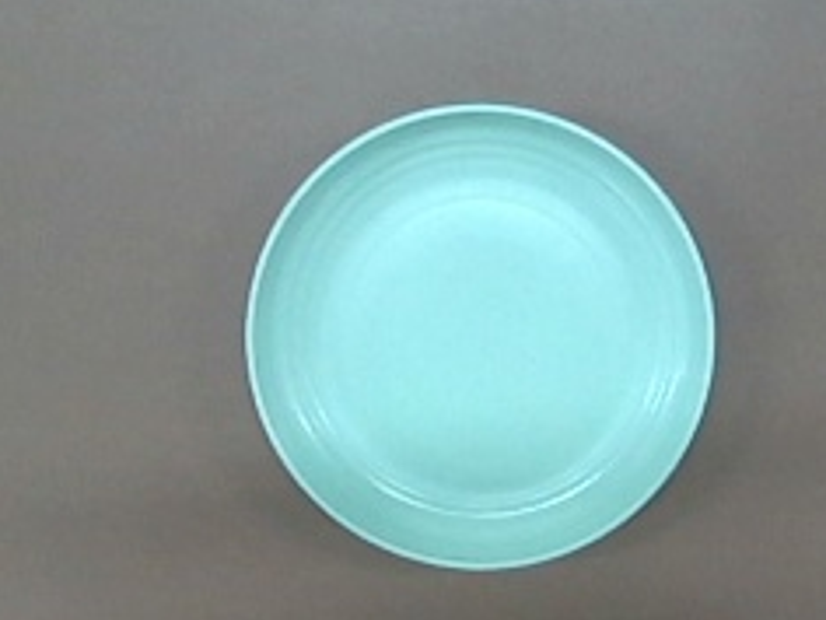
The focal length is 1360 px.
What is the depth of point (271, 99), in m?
0.57
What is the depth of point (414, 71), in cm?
56.9
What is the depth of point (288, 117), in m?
0.57
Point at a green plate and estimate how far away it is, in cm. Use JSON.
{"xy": [484, 306], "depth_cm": 58.4}
